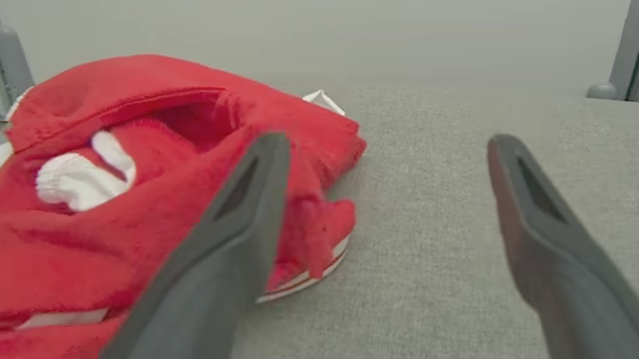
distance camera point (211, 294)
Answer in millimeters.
The depth is 79 millimeters.

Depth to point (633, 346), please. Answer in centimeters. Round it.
Its depth is about 6 centimeters.

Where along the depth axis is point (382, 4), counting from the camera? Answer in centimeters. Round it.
71 centimeters.

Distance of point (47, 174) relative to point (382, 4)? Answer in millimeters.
It comes to 574 millimeters.

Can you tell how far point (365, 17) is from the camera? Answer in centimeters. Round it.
The depth is 73 centimeters.

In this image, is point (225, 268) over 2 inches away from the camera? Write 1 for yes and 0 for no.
1

